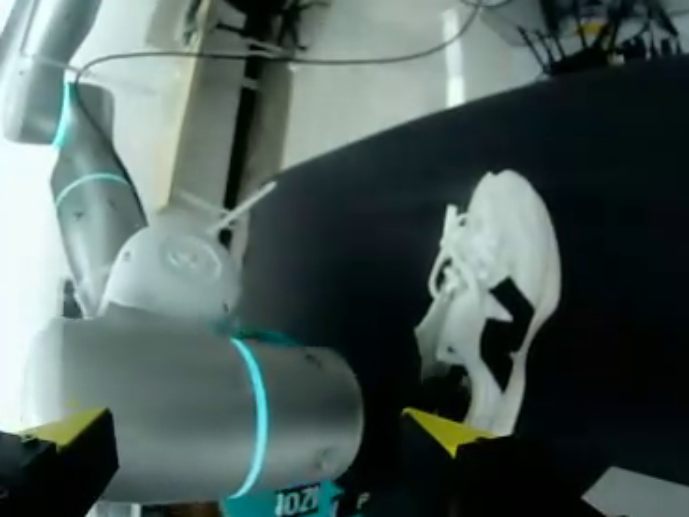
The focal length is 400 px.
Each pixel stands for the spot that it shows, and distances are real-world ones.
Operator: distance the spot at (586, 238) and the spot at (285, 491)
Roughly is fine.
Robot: approx. 440 millimeters
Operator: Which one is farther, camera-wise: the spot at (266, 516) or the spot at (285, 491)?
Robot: the spot at (266, 516)
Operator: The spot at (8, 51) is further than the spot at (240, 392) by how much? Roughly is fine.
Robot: approx. 1864 millimeters
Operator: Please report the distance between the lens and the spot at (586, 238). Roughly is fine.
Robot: approx. 341 millimeters
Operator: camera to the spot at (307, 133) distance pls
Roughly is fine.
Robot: approx. 2499 millimeters
